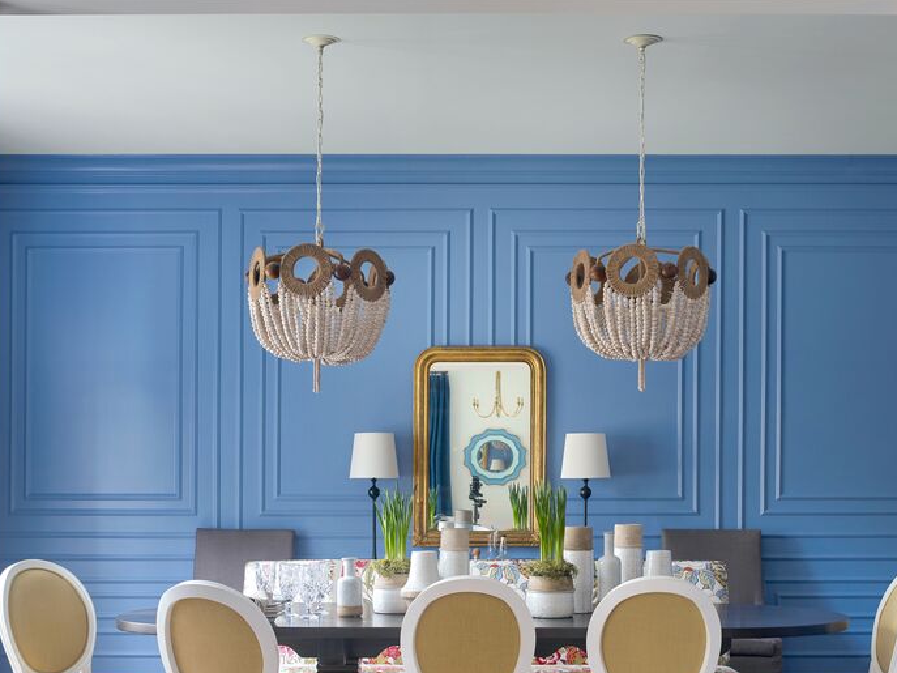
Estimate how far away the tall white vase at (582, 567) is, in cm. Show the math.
Endpoints: (579, 525), (578, 614)
Actual span ≈ 32.6 cm
Span in the image = √((579 - 578)² + (614 - 525)²) = 89 px
Focal length ≈ 1250 px
Depth = focal length · actual span / span in the image = 1250 · 32.6 / 89 = 457.9 cm
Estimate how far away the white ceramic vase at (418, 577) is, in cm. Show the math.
Endpoints: (425, 550), (414, 598)
Actual span ≈ 18.5 cm
Span in the image = √((425 - 414)² + (598 - 550)²) = 49 px
Depth = focal length · actual span / span in the image = 1250 · 18.5 / 49 = 471.9 cm
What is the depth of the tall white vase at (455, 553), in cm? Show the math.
Endpoints: (451, 522), (449, 578)
Actual span ≈ 20.9 cm
Span in the image = √((451 - 449)² + (578 - 522)²) = 56 px
Depth = focal length · actual span / span in the image = 1250 · 20.9 / 56 = 466.5 cm
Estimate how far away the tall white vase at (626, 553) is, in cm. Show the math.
Endpoints: (627, 523), (628, 580)
Actual span ≈ 21.7 cm
Span in the image = √((628 - 627)² + (580 - 523)²) = 57 px
Depth = focal length · actual span / span in the image = 1250 · 21.7 / 57 = 475.9 cm
